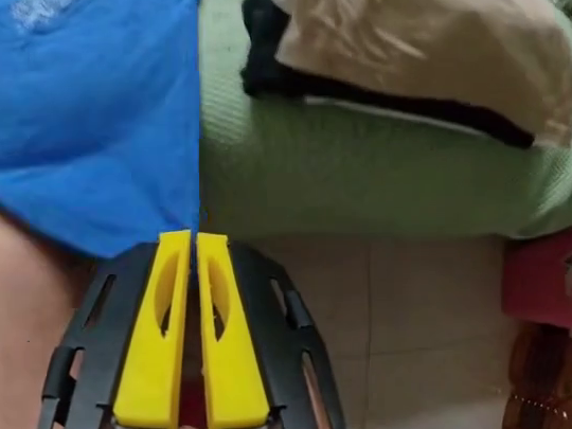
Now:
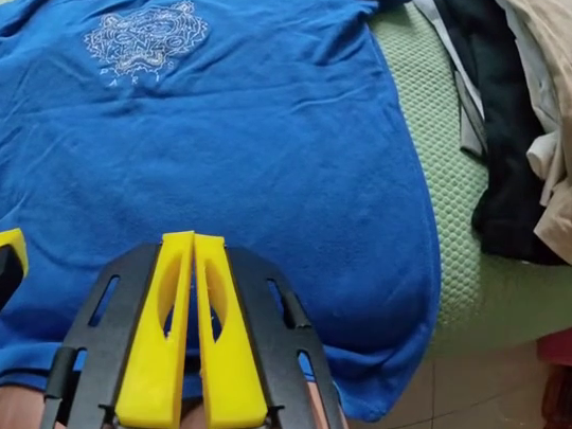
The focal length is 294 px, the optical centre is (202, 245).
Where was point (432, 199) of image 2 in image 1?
[209, 64]
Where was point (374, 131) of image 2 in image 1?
[169, 28]
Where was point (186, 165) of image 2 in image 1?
[46, 73]
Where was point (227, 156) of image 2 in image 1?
[69, 63]
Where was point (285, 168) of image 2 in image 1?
[100, 63]
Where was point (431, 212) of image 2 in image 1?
[201, 72]
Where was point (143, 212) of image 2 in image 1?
[19, 104]
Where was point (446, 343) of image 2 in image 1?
[242, 190]
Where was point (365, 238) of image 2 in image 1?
[142, 97]
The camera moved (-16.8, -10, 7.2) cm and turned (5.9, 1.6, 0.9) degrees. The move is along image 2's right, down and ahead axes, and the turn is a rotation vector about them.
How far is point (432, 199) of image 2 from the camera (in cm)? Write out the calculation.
Match in image 1: (209, 64)
Lens distortion: too large to triangulate
Depth ≈ 17.2 cm
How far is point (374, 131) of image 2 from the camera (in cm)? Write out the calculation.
Match in image 1: (169, 28)
Lens distortion: too large to triangulate
Depth ≈ 18.6 cm
